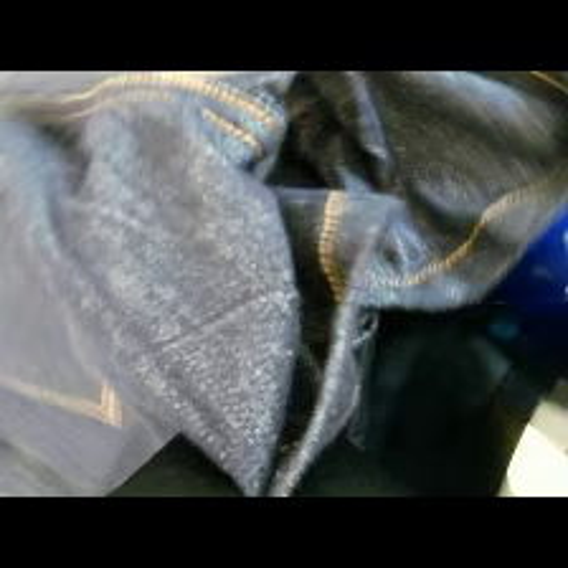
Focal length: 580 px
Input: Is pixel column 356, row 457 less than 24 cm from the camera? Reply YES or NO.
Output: YES
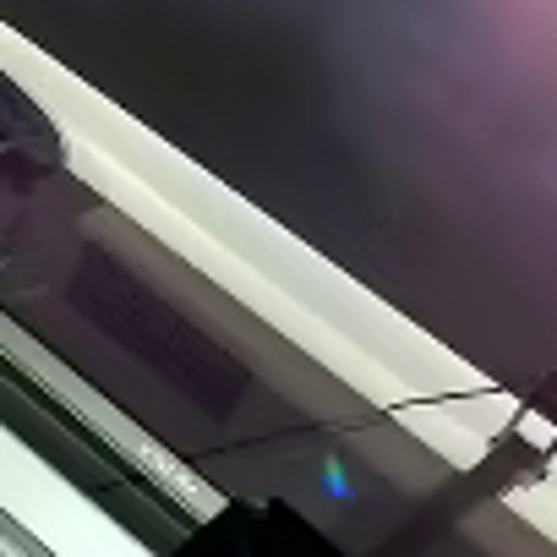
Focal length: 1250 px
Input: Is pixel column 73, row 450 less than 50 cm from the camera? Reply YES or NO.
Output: YES
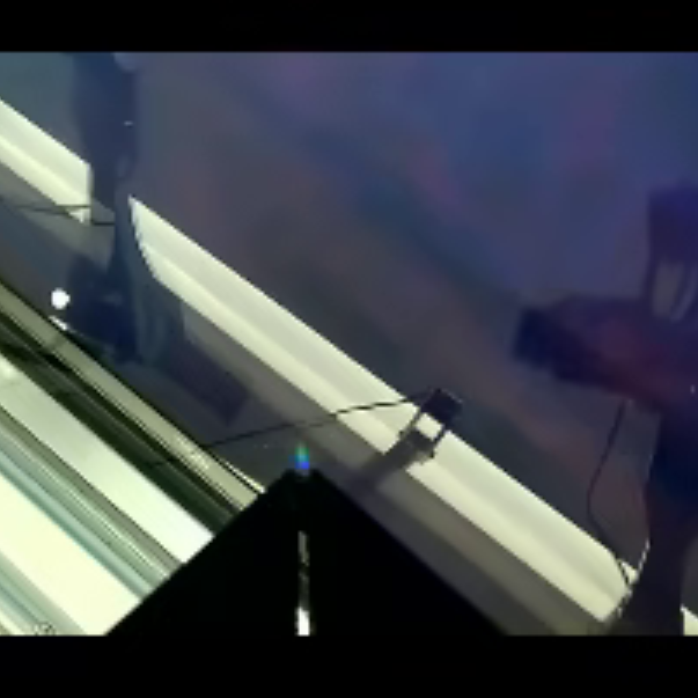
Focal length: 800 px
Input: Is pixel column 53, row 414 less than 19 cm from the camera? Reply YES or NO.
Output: NO
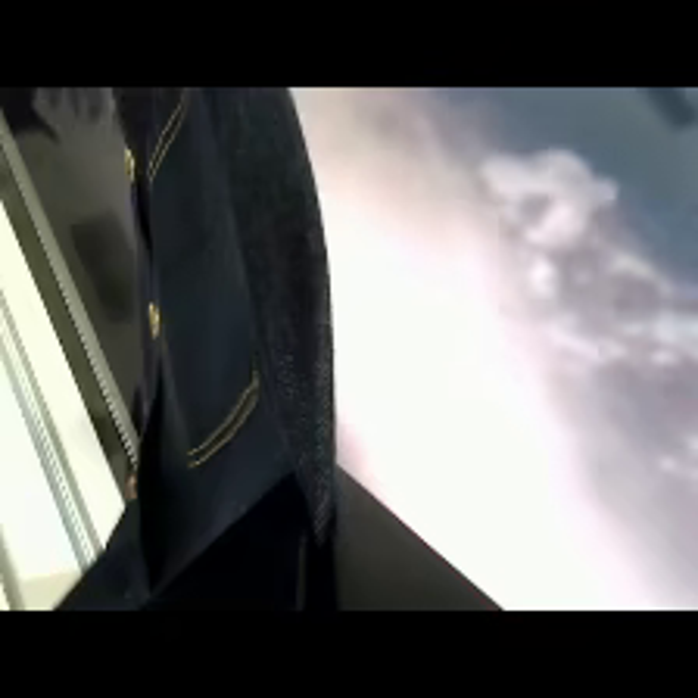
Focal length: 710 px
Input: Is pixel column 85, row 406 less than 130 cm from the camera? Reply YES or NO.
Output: YES
